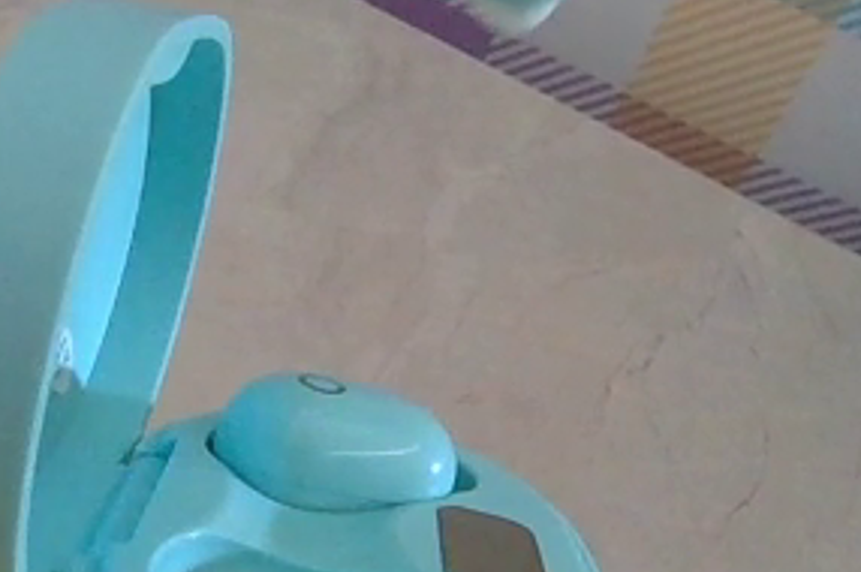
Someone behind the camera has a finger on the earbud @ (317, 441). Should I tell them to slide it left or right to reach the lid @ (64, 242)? left
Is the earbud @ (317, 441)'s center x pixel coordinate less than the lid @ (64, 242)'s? no
